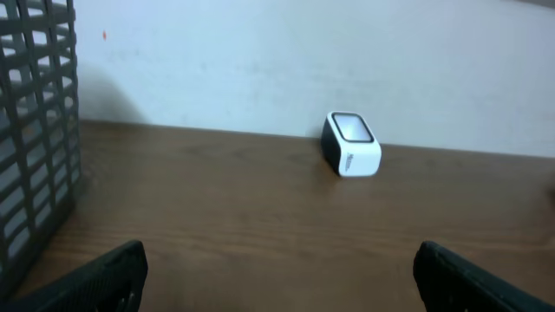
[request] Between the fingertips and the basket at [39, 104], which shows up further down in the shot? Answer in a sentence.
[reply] The fingertips are further down in the shot.
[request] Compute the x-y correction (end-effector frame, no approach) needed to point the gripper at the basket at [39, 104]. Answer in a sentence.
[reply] The end effector points straight at the basket after shifting 212 millimetres to the left and 6 millimetres up.
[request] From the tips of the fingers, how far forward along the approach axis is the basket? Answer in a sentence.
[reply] The gripper's remaining advance to be level with the basket is 170 millimetres.
